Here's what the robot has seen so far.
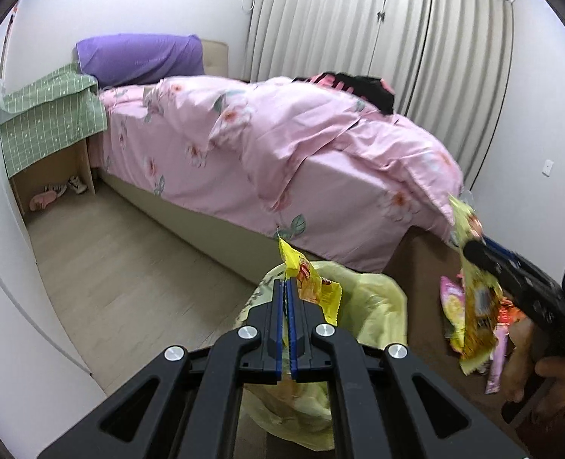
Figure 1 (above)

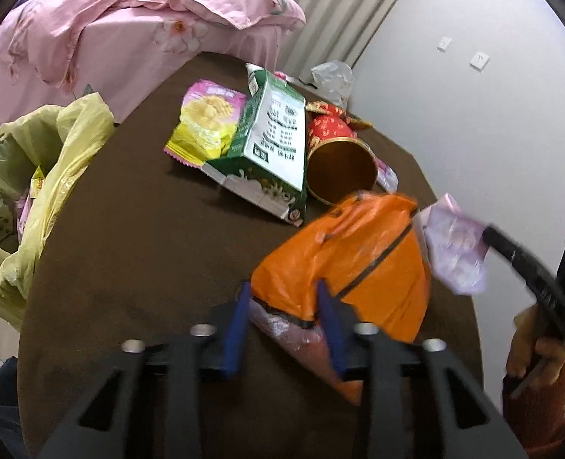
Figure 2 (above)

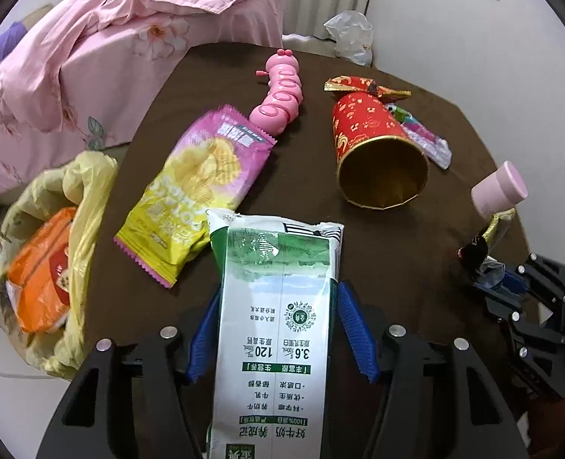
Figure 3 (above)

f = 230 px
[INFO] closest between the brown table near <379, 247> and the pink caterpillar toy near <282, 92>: The brown table.
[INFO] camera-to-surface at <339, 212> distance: 0.165 m.
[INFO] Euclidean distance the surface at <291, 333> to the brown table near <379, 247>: 0.100 m.
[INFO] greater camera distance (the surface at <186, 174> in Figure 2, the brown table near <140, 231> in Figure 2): The surface at <186, 174> in Figure 2.
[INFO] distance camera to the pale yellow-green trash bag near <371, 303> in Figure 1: 0.301 m.
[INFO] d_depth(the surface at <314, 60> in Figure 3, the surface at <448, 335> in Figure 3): 0.137 m.
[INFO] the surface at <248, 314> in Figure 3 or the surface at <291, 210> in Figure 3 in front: The surface at <248, 314> in Figure 3.
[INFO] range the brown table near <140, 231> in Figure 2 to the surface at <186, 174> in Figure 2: 0.059 m.
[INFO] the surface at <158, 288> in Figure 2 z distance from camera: 0.114 m.
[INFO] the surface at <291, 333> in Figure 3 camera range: 0.092 m.
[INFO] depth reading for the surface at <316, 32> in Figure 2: 1.448 m.
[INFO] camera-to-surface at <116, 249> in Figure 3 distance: 0.127 m.
